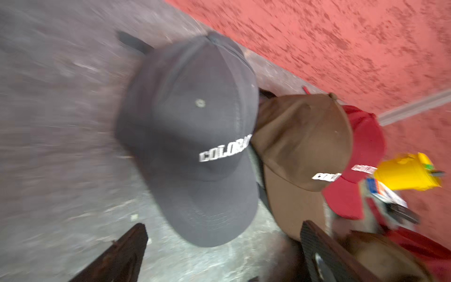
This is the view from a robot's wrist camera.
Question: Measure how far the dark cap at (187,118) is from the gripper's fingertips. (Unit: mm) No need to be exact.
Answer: roughly 90 millimeters

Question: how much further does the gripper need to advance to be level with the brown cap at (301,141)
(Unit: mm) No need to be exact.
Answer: roughly 136 millimeters

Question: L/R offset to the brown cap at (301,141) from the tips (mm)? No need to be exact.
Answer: right: 110 millimeters

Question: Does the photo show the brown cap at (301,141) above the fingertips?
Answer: yes

